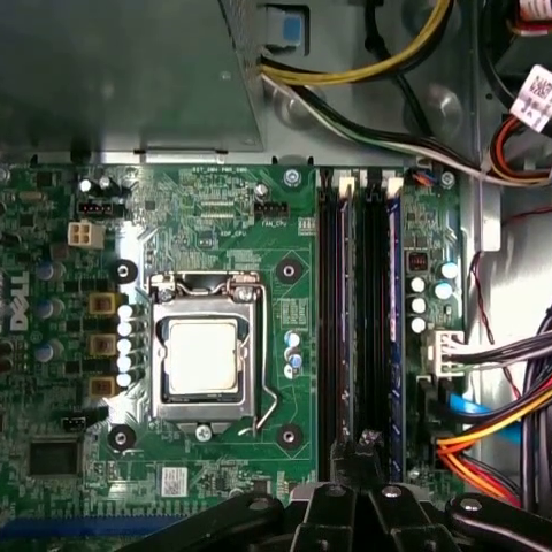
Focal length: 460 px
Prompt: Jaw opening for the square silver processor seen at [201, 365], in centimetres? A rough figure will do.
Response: 3cm

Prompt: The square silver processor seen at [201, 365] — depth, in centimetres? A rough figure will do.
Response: 20cm

